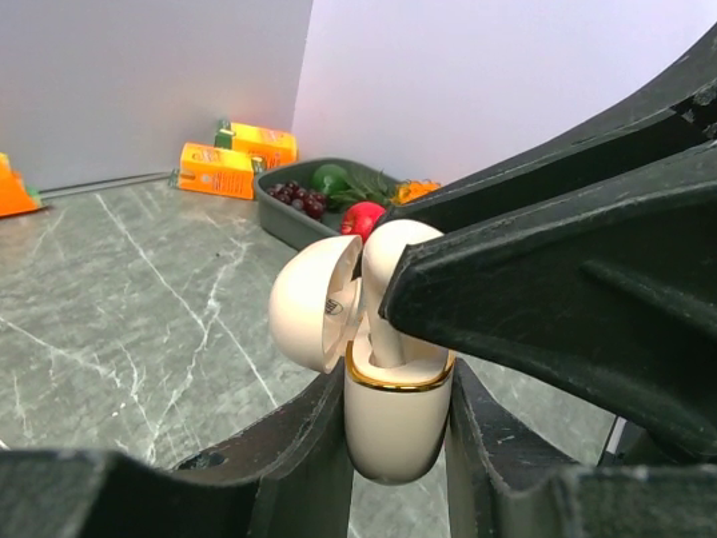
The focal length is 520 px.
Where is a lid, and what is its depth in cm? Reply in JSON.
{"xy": [315, 289], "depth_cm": 10.0}
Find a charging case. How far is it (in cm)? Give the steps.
Pixel: (395, 407)
Opposite edges: (302, 251), (434, 458)
Apparent size = √((434 - 302)² + (458 - 251)²) = 246 px
Real size ≈ 5.2 cm
Depth = focal length × real size / apparent size = 520 × 5.2 / 246 = 11.0 cm
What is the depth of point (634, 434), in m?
0.56
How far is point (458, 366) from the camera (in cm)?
13.3
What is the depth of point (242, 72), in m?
0.82
